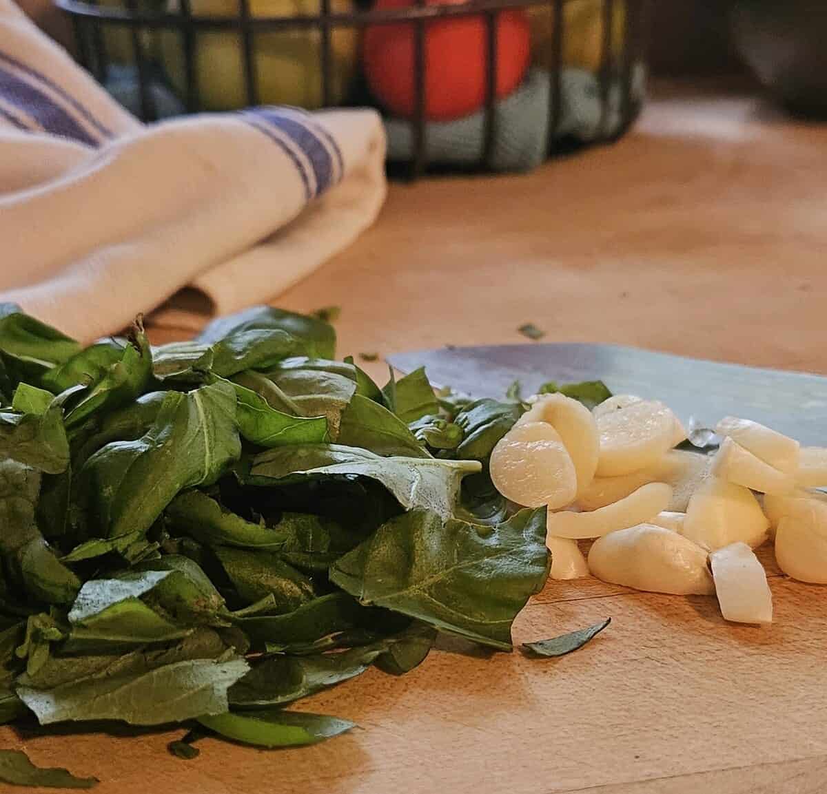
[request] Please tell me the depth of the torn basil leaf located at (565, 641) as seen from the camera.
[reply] 26.4 cm
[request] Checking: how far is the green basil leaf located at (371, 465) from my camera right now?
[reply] 26.2 cm
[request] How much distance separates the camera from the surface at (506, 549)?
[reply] 26.1 cm
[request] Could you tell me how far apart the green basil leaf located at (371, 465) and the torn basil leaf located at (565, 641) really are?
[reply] 4.1 cm
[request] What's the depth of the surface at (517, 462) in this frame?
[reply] 28.3 cm
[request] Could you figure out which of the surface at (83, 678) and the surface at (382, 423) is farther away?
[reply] The surface at (382, 423)
